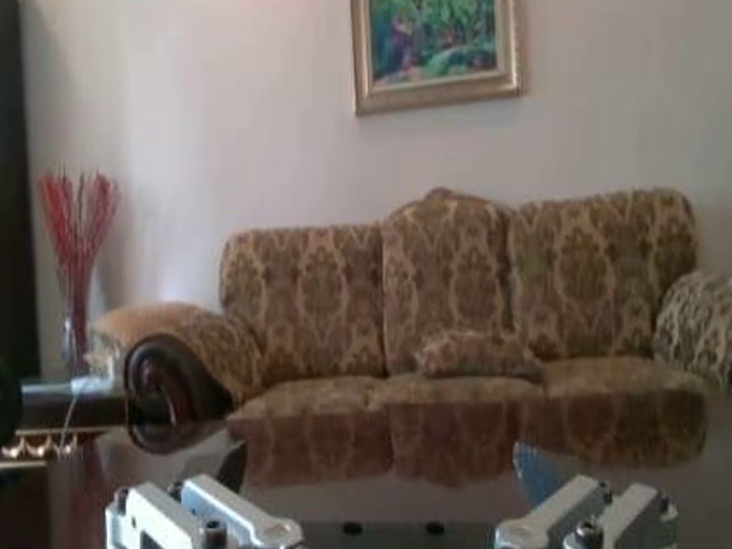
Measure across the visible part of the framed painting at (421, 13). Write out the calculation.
Physical size ≈ 77.6 cm
Opposite edges: (353, 17), (515, 8)
Apparent size = sqrt((515 - 353)^2 + (17 - 8)^2) = 162 px
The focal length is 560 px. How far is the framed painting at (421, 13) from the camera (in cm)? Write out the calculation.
Depth = focal length * physical size / apparent size = 560 * 77.6 / 162 = 268.2 cm
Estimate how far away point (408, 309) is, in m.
2.406
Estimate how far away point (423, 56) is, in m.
2.727
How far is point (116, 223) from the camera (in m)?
2.953
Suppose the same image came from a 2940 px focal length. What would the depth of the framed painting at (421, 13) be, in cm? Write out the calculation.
Depth = focal length * physical size / apparent size = 2940 * 77.6 / 162 = 1408.3 cm
